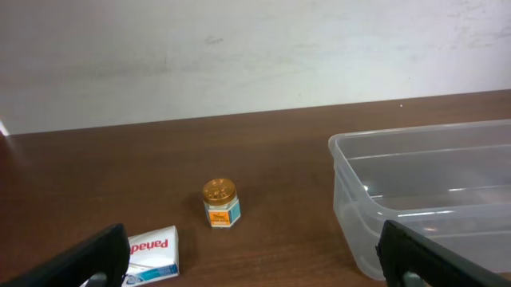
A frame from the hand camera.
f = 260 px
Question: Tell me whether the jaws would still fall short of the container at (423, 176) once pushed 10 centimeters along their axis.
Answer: Yes.

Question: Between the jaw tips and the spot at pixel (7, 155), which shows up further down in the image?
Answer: In the image, the jaw tips appear further down.

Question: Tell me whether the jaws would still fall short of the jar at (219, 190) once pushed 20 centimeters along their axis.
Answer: No.

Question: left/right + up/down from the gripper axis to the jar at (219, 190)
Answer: The sideways and vertical offset from the gripper's axis to the jar at (219, 190) is 4.3 centimeters to the left and 10.8 centimeters down.

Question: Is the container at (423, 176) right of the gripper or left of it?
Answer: Right, that's it.

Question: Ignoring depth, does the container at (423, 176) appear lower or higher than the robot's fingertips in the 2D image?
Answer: The container at (423, 176) is higher in the 2D image.

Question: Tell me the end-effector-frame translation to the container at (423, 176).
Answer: Shift 21.2 centimeters to the right, 10.8 centimeters down and 20.4 centimeters forward.

